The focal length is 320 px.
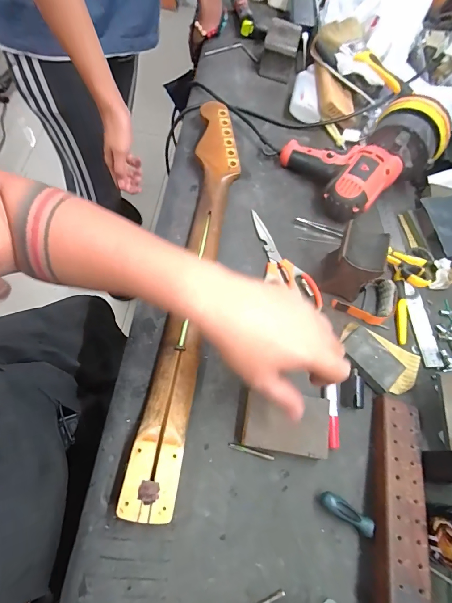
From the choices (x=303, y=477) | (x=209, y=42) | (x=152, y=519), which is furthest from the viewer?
(x=209, y=42)

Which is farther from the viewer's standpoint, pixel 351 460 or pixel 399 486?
pixel 351 460

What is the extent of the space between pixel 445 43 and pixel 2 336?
1072 millimetres

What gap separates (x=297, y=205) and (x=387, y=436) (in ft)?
1.253

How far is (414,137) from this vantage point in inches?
20.04

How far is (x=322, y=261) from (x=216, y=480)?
1.144 ft

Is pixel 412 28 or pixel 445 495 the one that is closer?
pixel 445 495

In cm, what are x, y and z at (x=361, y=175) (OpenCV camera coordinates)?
(21.5, -19.6, 51.3)

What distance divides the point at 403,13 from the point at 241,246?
0.574 m

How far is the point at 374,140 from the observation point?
1.776 ft

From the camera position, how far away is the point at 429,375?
1.439 ft

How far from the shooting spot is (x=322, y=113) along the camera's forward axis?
62.1 cm

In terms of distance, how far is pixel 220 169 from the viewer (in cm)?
52.8

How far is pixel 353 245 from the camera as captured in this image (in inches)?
16.32

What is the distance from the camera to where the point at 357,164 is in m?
0.520

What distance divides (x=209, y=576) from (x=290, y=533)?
0.099 m

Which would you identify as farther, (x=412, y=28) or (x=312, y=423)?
(x=412, y=28)

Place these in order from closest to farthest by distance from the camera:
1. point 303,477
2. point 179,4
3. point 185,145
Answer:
point 303,477
point 185,145
point 179,4

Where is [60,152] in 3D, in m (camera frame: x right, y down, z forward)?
(-0.389, -0.346, 0.785)

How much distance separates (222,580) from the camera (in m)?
0.309

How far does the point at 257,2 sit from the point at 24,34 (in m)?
0.534

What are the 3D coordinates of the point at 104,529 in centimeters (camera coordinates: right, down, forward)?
(-12.9, 24.4, 32.0)

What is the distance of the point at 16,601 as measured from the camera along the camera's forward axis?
0.219 meters
